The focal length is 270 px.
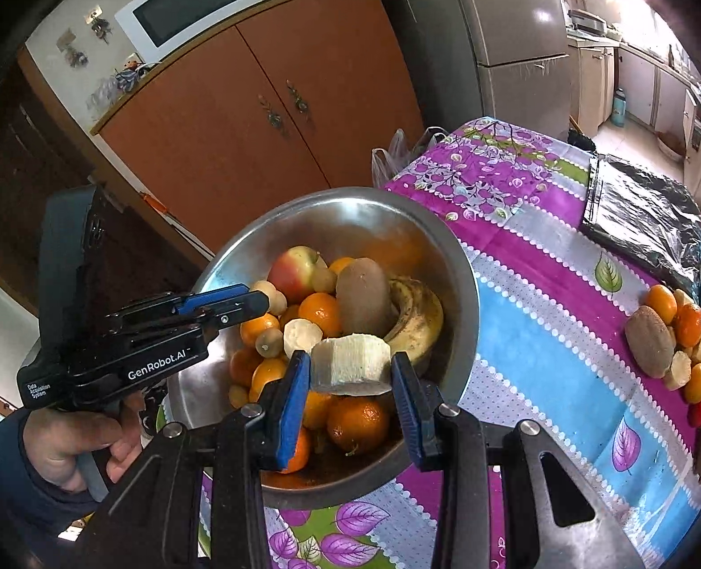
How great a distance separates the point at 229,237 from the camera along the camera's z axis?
2.434ft

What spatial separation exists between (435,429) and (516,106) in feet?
3.02

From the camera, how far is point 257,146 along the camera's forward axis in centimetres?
61.9

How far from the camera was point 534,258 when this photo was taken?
0.23 meters

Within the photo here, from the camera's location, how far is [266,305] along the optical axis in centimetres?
18.4

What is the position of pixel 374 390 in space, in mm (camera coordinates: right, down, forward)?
(11, 49, 118)

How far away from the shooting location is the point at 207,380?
0.24 m

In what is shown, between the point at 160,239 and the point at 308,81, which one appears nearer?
the point at 308,81

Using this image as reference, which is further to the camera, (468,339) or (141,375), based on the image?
(468,339)

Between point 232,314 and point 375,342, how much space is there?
9.3 cm

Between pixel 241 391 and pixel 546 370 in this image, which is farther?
pixel 241 391

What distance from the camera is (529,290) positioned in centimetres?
22.0

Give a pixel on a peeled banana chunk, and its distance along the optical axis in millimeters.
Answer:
(352, 365), 110 millimeters

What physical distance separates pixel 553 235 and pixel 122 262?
58.12 inches

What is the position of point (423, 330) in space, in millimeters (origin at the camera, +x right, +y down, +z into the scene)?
(47, 29, 169)

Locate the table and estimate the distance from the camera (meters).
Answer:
[544,314], 0.203 meters

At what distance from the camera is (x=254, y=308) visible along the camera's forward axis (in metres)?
0.17

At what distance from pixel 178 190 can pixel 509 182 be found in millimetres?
717

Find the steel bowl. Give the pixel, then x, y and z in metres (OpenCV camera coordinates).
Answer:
[459,278], at (0.072, -0.004, 0.171)

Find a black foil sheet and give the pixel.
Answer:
(646, 216)

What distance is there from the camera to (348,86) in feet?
2.02
